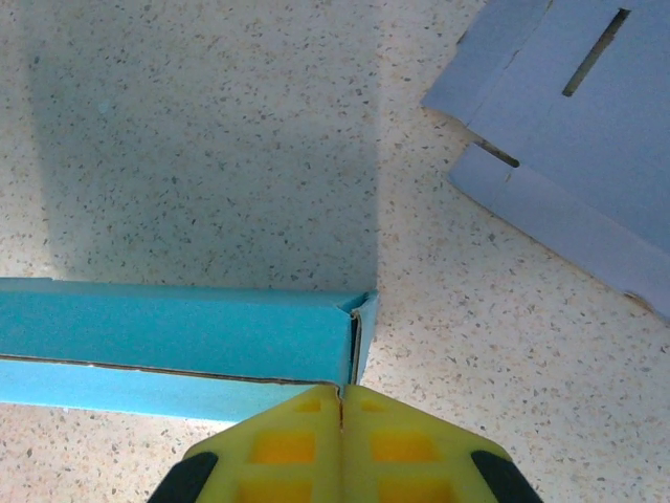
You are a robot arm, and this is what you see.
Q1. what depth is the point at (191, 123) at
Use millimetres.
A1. It's 253 millimetres away.

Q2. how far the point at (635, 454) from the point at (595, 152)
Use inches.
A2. I'd say 5.9 inches.

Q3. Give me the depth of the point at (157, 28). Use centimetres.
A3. Maybe 26.2 centimetres.

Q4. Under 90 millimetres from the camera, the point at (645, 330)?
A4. No.

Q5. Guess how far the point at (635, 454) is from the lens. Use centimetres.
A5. I'd estimate 20.0 centimetres.

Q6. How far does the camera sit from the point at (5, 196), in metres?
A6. 0.271 metres, roughly.

